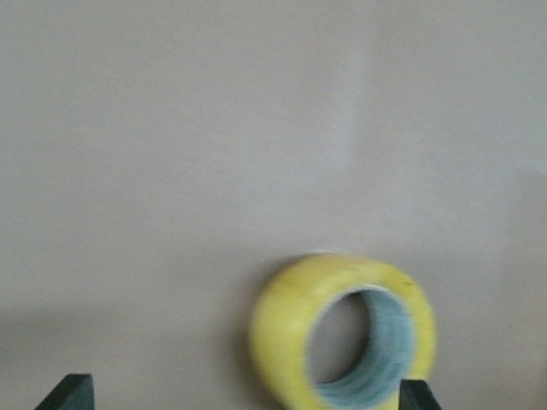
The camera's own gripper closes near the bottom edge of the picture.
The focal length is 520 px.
How distant is the tape at (289,346) from the gripper fingertips? -> approx 13.4 centimetres
